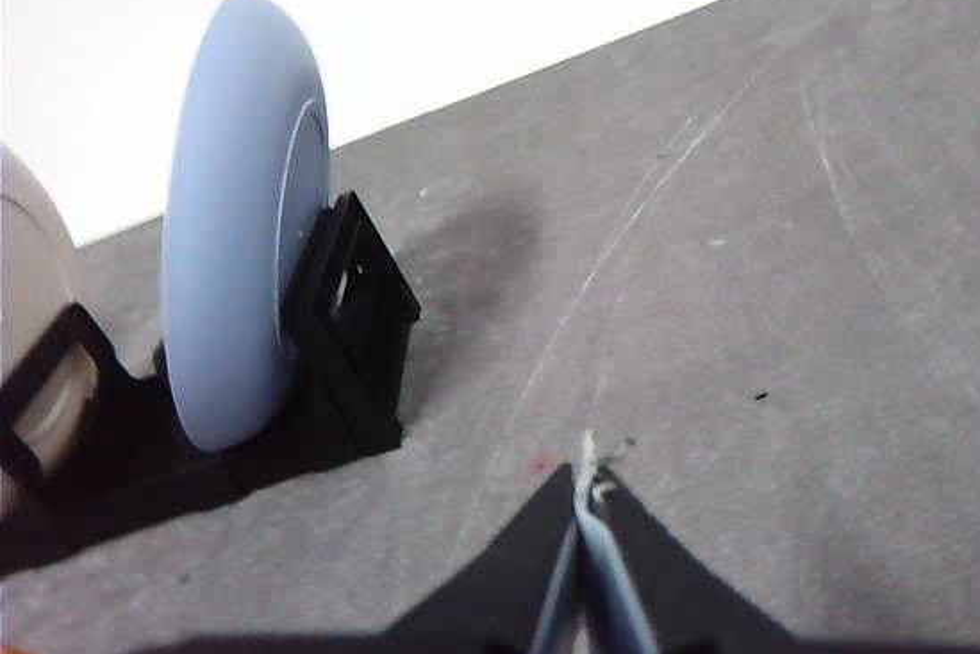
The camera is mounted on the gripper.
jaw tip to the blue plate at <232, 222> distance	7.7 inches.
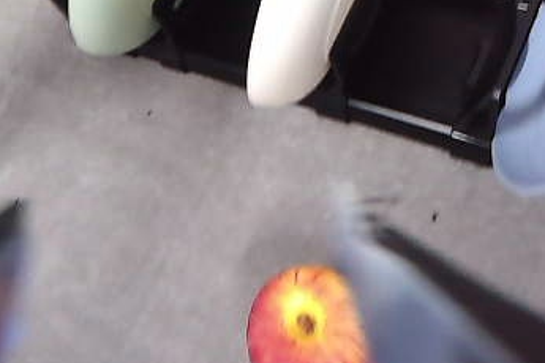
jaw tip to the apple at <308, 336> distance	9.9 inches.
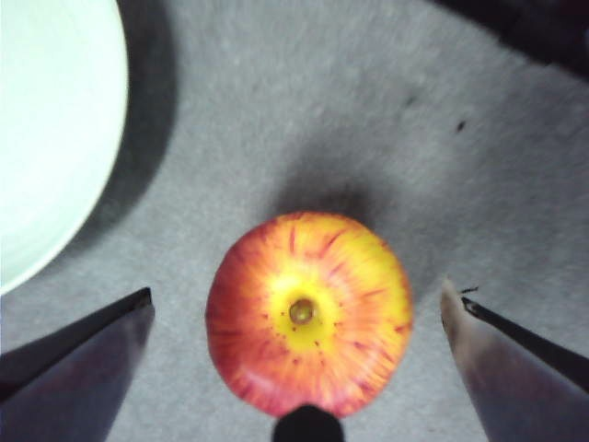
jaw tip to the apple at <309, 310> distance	0.2 inches.
